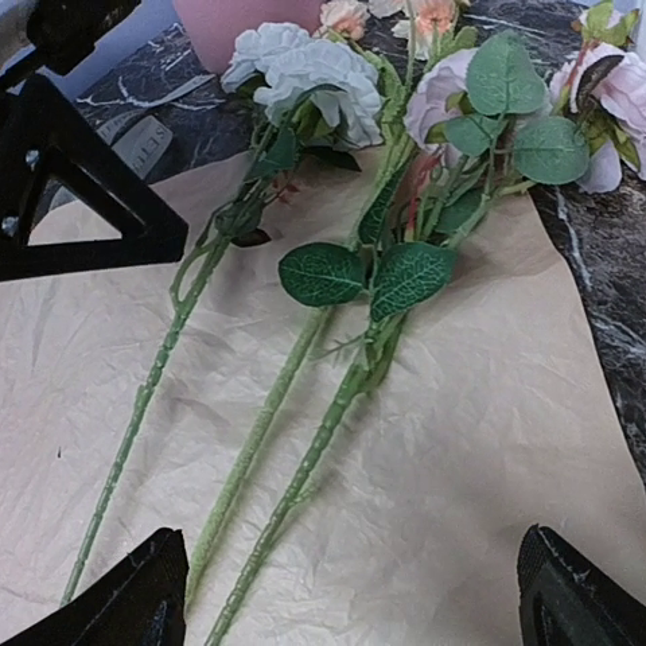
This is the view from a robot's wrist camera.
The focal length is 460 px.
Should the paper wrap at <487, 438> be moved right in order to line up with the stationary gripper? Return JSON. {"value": false}
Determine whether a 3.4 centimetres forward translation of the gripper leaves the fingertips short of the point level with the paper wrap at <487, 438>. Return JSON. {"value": true}
